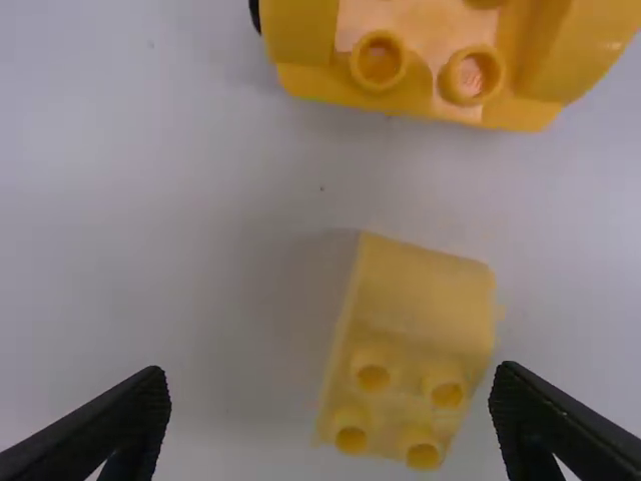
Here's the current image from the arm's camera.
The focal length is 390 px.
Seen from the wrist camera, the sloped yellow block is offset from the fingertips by 1.6 cm right.
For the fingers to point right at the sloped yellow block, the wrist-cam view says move up.
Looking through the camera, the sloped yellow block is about 8.0 cm away.
